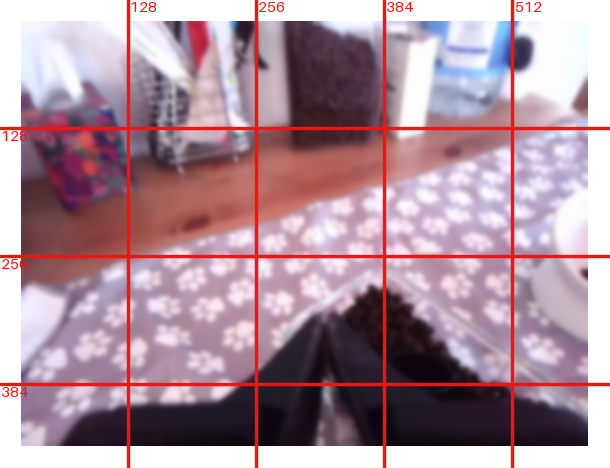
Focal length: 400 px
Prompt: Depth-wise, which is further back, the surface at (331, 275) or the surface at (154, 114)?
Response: The surface at (154, 114)

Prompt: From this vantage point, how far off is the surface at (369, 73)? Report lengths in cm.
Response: 60.2 cm

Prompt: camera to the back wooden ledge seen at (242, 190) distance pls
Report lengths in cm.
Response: 56.5 cm

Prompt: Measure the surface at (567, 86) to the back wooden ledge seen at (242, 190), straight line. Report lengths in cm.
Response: 72.7 cm

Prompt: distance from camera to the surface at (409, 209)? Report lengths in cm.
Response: 51.5 cm

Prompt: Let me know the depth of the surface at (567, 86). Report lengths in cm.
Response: 83.4 cm

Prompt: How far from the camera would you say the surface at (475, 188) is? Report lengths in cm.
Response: 54.7 cm

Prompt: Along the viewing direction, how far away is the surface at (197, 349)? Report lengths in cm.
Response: 35.9 cm

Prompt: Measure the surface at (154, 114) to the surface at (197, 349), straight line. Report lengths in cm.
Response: 36.5 cm

